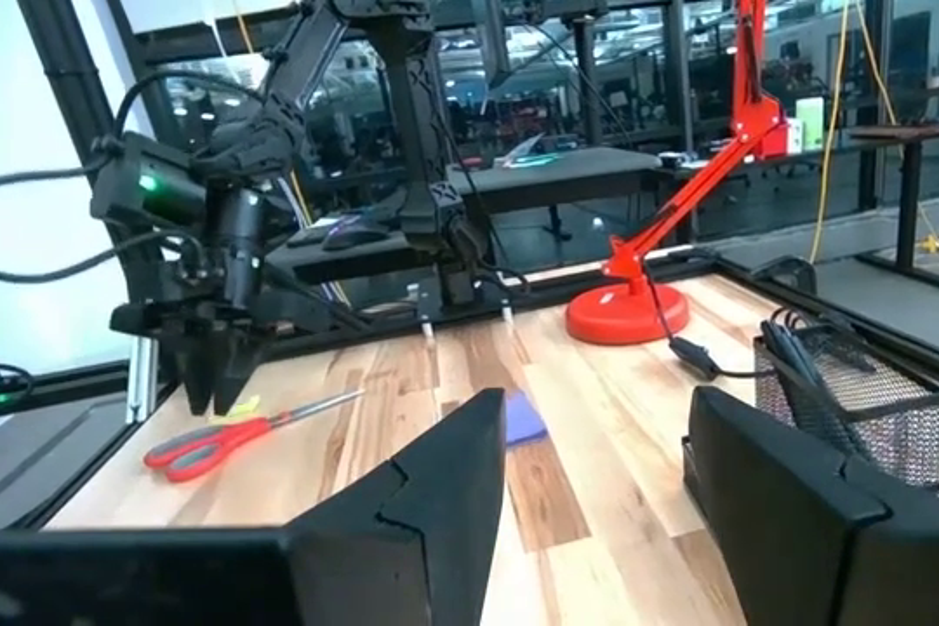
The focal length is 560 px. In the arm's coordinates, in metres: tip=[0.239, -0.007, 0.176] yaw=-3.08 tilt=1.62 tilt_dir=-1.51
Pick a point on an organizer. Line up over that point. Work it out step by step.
Organizer: at (877, 418)
Going straight down, the gripper lands: below the image
Offset right in the image: about 0.135 m
Offset up in the image: about 0.148 m
Image right, in the arm's axes = (cos(yaw), sin(yaw)) = (cos(-3.08), sin(-3.08)) = (-0.998, -0.062)
Image up, in the arm's axes = (-sin(yaw), cos(yaw)) = (0.062, -0.998)
Move = offset right * image right + offset up * image up = 0.135 * (-0.998, -0.062) + 0.148 * (0.062, -0.998) = (-0.126, -0.156) m
New position = tip + move = (0.239, -0.007) + (-0.126, -0.156) = (0.113, -0.163) m
Length of the move = sqrt((-0.126)^2 + (-0.156)^2) = 0.201 m
Lined up before moving (within 0.02 m)? 0.201 >= 0.02, so no
